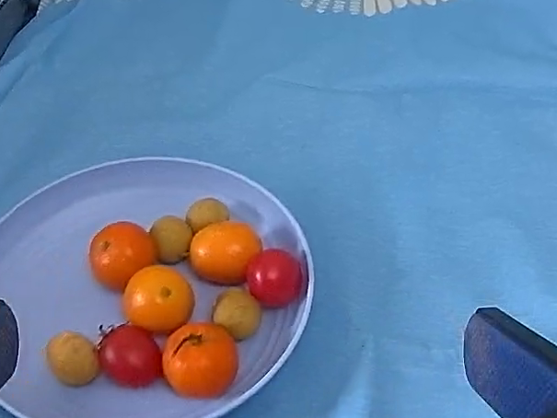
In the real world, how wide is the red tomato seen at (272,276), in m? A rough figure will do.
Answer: 0.03 metres.
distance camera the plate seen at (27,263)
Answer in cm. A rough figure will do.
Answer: 40 centimetres.
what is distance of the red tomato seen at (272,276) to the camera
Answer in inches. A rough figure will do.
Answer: 14 inches.
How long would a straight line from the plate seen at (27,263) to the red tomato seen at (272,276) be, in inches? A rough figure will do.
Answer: 6 inches.
